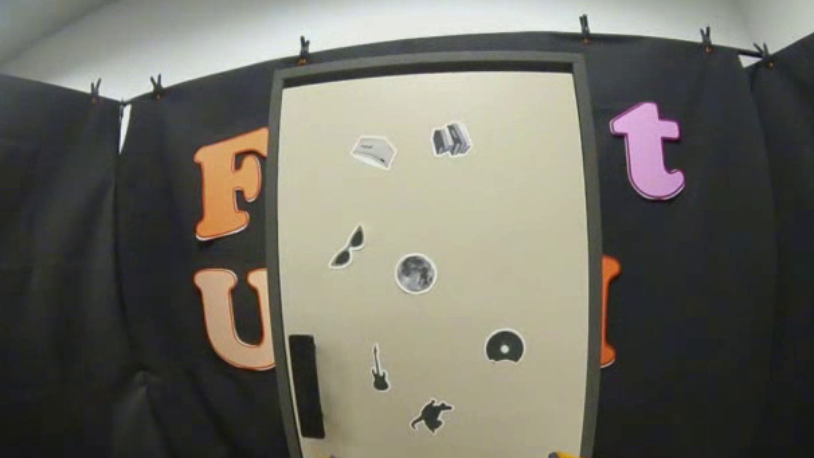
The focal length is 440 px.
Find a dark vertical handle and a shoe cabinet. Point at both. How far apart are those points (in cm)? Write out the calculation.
Dark vertical handle: pixel (305, 386), depth ≈ 44.7 cm
Shoe cabinet: pixel (435, 317), depth ≈ 45.0 cm
Offset across the image ≈ 16.5 cm
Depth offset = 45.0 − 44.7 = 0.3 cm
Distance = √(offset across the image² + depth offset²) = √(16.5² + 0.3²) = 16.5 cm
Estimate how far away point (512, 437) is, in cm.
45.4
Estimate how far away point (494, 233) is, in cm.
44.1
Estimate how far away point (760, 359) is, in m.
0.878
